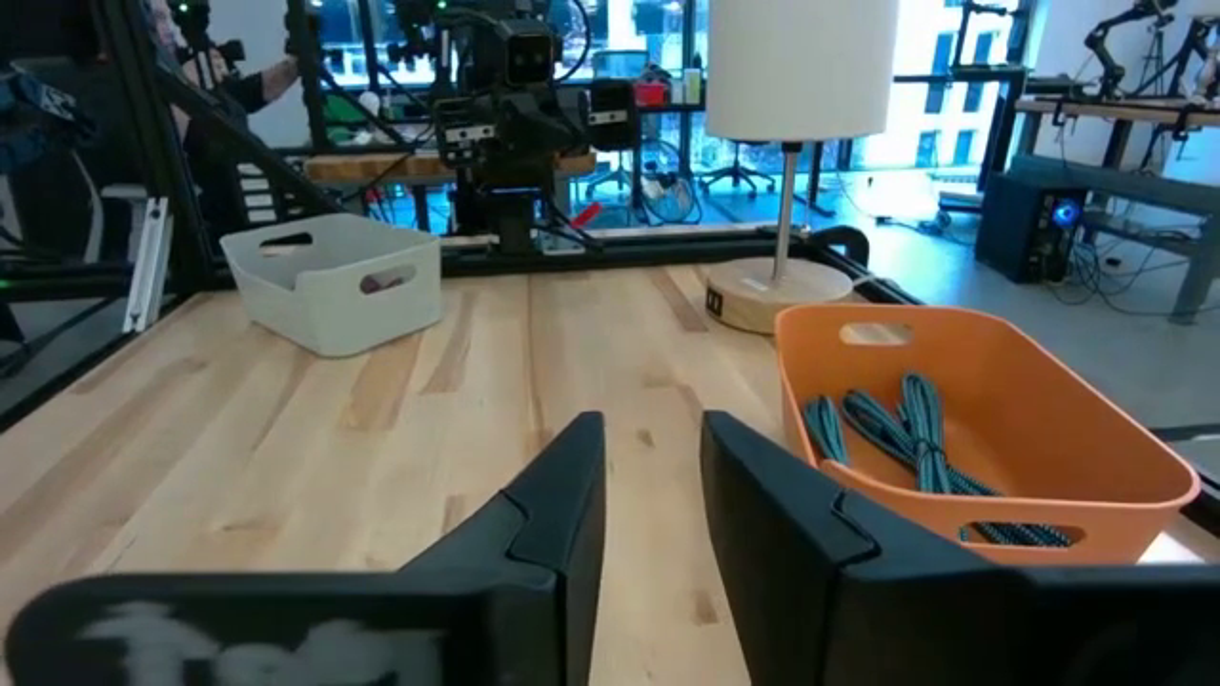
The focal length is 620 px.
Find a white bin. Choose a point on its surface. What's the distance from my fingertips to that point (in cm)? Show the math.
Where the fingertips would meet: pixel (667, 445), depth ≈ 10.9 cm
White bin: pixel (307, 302), depth ≈ 50.5 cm
Forward = object depth - fingertip depth = 50.5 - 10.9 = 39.6 cm
Right of the fingertips ≈ -25.5 cm
Down from the fingertips ≈ -4.9 cm
Straight-line distance = √(forward² + right² + down²) = √(39.6² + (-25.5)² + (-4.9)²) = 47.4 cm
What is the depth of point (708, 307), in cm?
61.4
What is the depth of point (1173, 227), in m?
3.087
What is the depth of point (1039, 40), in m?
3.725
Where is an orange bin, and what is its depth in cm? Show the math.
Position in the image: (1087, 475)
Edges: (779, 329), (1166, 526)
Size in pixels = √((1166 - 779)² + (526 - 329)²) = 434 px
True size ≈ 21.2 cm
Distance from the camera = focal length · true size / size in pixels = 620 · 21.2 / 434 = 30.3 cm
